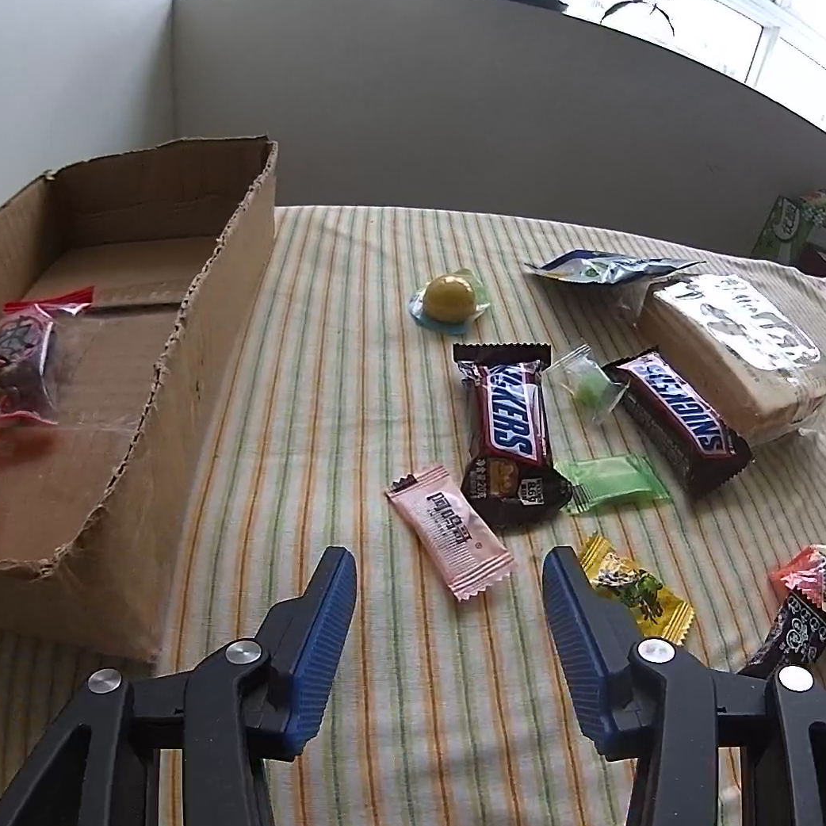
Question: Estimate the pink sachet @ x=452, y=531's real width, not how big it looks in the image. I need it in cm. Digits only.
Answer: 2.0

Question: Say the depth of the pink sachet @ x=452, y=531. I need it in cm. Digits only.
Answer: 15.1

